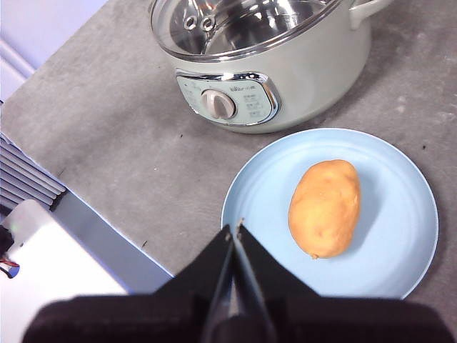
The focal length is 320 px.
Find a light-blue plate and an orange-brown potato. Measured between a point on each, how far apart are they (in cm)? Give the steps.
Light-blue plate: at (400, 171), depth ~ 31.6 cm
Orange-brown potato: at (325, 207), depth ~ 27.6 cm
Difference in the image plane ~ 8.9 cm
Depth difference = 31.6 - 27.6 = 4.0 cm
Total distance = sqrt(difference in the image plane**2 + depth difference**2) = sqrt(8.9**2 + 4.0**2) = 9.8 cm
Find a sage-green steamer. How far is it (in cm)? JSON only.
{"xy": [300, 78], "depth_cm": 32.5}
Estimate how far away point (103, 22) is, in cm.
73.6
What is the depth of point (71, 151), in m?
0.53
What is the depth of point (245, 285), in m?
0.10
